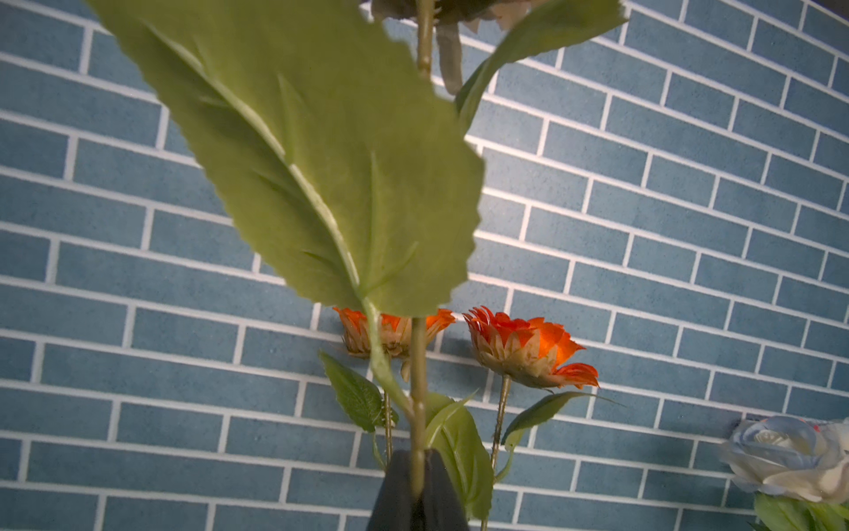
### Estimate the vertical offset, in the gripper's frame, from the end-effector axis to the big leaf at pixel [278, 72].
9.6 cm up

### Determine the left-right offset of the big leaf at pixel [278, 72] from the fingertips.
2.6 cm left

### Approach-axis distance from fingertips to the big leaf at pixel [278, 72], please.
roughly 0.6 cm

